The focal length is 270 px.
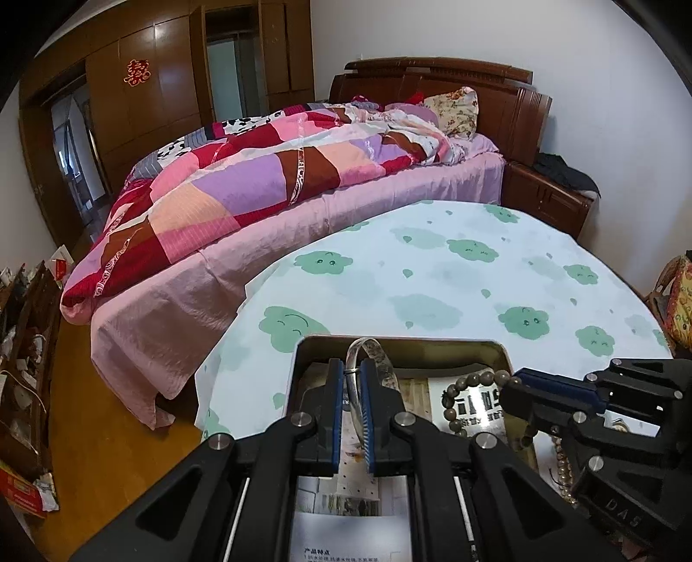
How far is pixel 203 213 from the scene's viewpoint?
1.905 feet

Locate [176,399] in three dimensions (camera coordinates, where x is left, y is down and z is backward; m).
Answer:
(0.632, 0.373, -0.776)

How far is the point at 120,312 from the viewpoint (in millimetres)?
472

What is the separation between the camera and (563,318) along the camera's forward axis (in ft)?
0.755

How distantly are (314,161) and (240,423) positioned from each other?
78.2 cm

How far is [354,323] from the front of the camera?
24.0 cm

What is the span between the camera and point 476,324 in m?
0.237

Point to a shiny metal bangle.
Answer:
[352,359]

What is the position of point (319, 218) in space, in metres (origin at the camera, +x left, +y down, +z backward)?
(0.083, -0.225, -0.728)

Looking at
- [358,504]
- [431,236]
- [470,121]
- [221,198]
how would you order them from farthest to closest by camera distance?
[470,121], [221,198], [431,236], [358,504]

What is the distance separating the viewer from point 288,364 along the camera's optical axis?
205 mm

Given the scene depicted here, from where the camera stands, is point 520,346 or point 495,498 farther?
point 520,346

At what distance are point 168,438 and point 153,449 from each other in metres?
0.086

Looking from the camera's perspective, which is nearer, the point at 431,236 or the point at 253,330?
the point at 253,330

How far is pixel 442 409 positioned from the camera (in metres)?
0.178

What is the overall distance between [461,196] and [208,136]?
155.4 cm

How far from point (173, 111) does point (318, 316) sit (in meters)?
3.054

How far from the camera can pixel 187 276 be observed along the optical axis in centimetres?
56.0
